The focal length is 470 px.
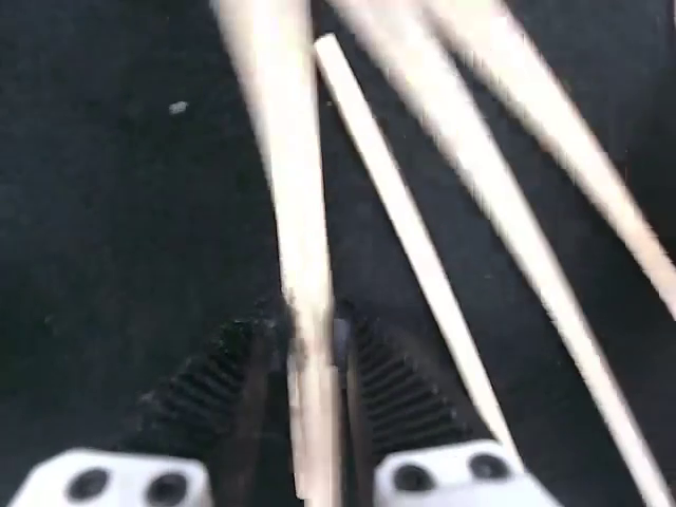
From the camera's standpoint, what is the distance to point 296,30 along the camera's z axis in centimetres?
10.4

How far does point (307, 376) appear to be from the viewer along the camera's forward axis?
12.8cm

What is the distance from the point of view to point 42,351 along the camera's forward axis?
4.91 inches

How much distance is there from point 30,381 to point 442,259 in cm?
11.4

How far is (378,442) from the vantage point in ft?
0.28

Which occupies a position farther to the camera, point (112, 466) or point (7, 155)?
point (7, 155)

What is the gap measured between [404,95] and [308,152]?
0.99 inches

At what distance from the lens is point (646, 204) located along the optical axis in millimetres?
115

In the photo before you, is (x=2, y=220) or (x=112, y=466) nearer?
(x=112, y=466)

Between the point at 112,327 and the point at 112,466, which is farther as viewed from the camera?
the point at 112,327

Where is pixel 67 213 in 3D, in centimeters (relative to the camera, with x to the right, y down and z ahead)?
(-6.7, -0.9, 11.4)

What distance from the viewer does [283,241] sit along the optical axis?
0.12 m

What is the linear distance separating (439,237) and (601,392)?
0.212 ft

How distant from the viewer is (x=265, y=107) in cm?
10.7

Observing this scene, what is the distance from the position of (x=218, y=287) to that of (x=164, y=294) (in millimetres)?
14

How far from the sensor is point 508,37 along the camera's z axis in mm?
104

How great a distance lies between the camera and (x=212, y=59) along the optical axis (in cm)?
10.4

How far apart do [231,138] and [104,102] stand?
0.03 m

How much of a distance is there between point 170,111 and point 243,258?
3.7 cm

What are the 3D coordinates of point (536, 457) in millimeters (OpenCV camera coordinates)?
(54, 59, 139)

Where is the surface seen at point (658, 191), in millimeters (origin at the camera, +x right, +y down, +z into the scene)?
(74, -15, 114)
